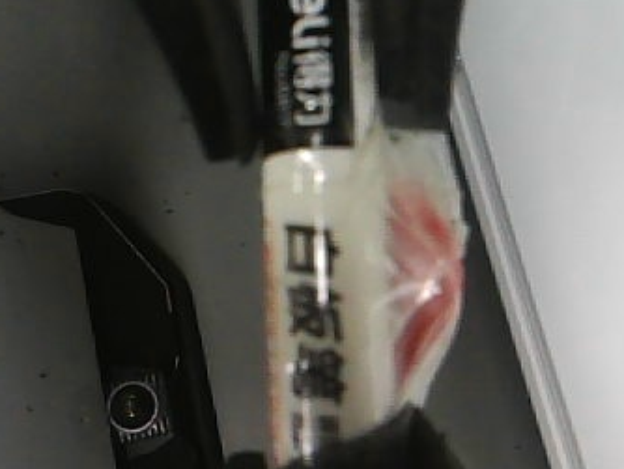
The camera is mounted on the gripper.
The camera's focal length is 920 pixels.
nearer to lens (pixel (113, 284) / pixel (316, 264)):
pixel (316, 264)
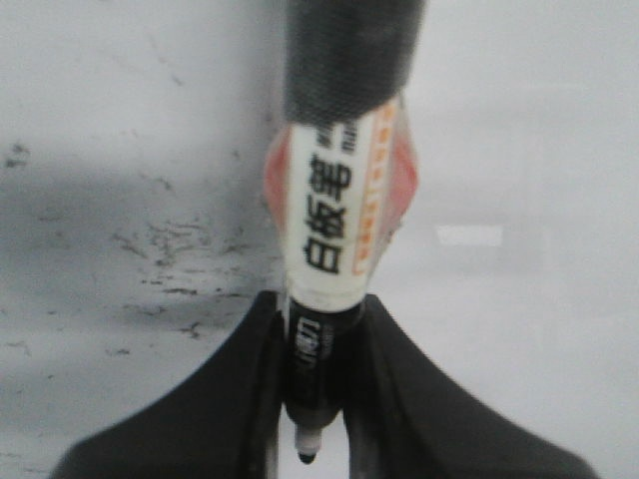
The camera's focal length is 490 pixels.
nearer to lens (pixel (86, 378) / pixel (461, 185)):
pixel (461, 185)
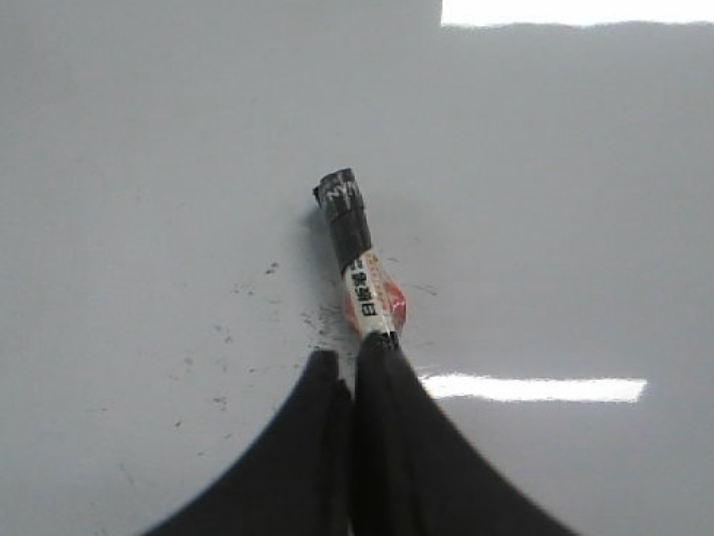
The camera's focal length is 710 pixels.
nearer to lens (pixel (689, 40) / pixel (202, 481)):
pixel (202, 481)
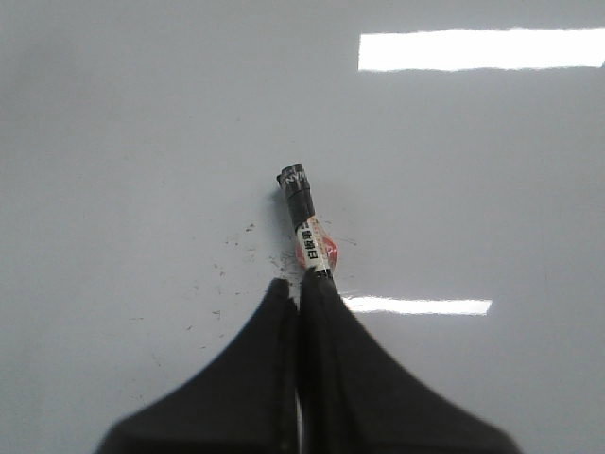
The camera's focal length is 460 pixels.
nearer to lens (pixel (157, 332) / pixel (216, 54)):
pixel (157, 332)
